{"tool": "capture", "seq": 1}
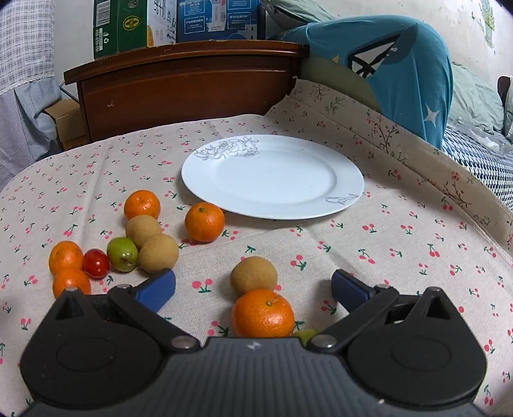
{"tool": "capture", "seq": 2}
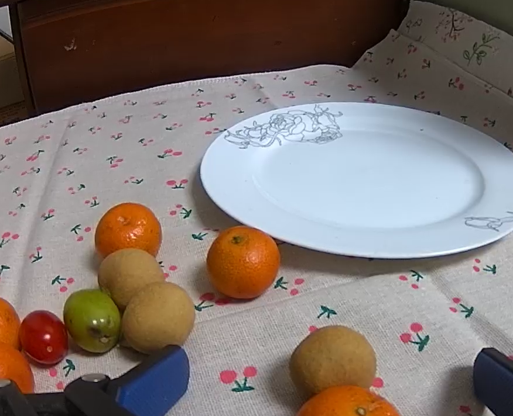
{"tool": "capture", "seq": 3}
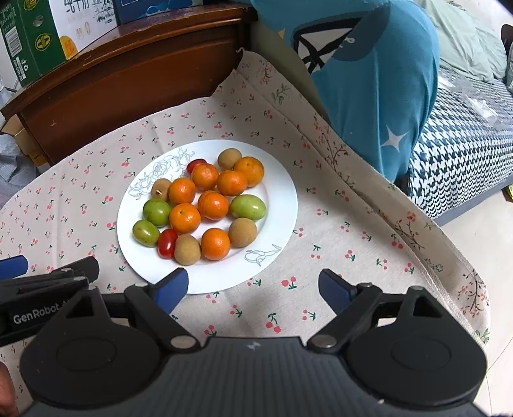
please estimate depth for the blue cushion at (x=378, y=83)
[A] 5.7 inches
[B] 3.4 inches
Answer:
A
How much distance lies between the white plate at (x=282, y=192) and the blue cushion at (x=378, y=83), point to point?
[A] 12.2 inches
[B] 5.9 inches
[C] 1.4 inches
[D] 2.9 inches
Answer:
B
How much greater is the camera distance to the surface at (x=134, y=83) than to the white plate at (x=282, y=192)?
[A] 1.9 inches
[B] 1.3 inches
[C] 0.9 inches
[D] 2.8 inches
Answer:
D
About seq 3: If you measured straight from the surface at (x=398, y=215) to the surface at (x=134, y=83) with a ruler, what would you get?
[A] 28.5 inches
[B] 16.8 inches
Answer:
B
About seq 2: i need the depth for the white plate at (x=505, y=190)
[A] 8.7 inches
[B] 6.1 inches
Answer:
A
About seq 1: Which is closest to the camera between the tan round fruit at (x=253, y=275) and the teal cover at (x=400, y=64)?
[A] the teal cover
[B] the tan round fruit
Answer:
B
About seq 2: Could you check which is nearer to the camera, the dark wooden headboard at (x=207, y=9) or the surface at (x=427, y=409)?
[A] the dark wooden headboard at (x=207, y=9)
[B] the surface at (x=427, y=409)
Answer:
B
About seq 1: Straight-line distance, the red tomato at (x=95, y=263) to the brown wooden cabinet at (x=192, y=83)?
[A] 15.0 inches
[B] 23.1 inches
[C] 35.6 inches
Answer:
A
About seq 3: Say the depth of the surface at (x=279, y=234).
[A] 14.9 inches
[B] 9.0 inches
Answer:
B
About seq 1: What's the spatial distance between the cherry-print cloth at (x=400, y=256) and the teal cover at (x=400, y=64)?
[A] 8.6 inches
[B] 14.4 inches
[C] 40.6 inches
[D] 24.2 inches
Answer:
A
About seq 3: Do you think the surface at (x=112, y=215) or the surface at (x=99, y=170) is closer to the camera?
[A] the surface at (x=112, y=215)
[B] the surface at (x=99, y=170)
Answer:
A
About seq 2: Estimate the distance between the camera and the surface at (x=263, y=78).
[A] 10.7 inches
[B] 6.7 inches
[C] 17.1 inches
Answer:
C
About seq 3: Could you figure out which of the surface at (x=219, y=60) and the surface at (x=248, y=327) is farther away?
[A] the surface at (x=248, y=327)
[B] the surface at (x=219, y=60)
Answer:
B
